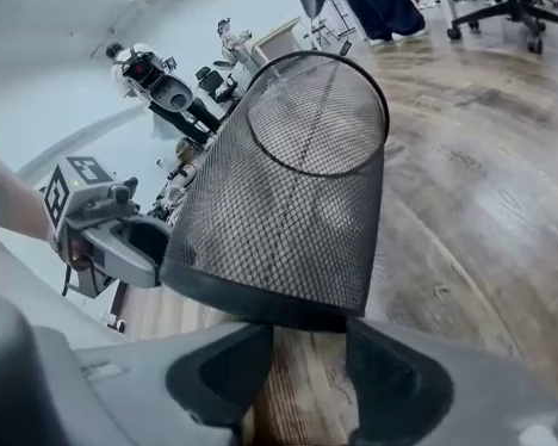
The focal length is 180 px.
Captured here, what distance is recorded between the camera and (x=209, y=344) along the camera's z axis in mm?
63

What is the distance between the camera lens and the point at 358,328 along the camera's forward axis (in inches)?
2.92

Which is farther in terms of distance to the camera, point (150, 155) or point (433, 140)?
point (150, 155)

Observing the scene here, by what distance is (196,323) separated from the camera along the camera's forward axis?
423mm

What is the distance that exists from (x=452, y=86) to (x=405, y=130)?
0.231 meters

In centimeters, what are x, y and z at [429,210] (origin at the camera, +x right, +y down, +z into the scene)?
(20.0, -1.8, 19.0)

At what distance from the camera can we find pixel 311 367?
0.191 metres

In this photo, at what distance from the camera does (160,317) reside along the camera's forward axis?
0.589 metres

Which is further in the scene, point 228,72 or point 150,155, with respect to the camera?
point 228,72

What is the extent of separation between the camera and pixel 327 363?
183 mm

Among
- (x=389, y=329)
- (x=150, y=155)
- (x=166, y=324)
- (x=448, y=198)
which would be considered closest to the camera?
(x=389, y=329)

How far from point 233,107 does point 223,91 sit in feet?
1.424

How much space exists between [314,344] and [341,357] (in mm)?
42

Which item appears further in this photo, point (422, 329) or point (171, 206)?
point (171, 206)

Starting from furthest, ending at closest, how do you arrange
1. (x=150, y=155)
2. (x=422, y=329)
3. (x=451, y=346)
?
(x=150, y=155)
(x=422, y=329)
(x=451, y=346)

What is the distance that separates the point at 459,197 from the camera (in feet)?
0.545

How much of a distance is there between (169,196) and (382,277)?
140.1cm

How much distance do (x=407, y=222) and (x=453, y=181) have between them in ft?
0.318

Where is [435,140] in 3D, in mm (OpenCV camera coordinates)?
(274, -154, 233)

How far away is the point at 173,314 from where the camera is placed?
1.742 feet

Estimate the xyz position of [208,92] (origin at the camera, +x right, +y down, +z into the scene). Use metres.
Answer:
(-1.635, -2.832, 3.432)

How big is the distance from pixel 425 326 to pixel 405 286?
0.162 feet

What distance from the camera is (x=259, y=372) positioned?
0.081m
